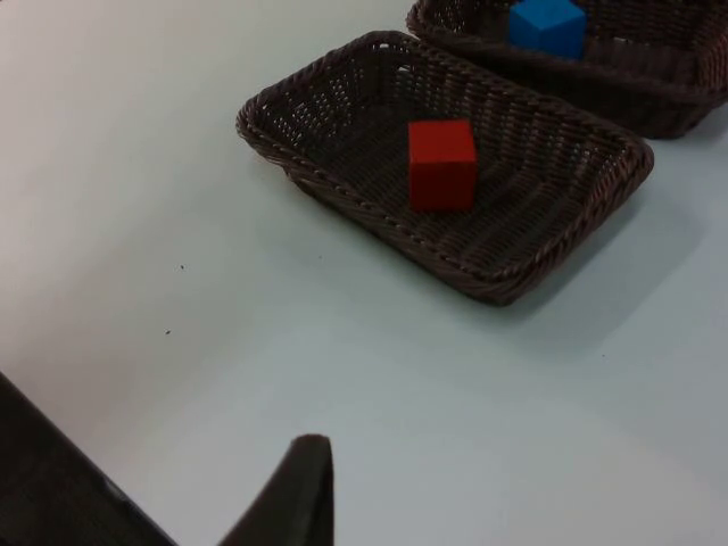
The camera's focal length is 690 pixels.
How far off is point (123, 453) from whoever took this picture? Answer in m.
approximately 0.439 m

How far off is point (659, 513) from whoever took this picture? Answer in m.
approximately 0.395 m

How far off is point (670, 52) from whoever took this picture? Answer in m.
approximately 0.674 m

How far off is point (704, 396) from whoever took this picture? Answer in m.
approximately 0.444 m

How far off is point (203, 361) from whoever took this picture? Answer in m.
approximately 0.483 m

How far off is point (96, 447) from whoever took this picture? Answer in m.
approximately 0.443 m

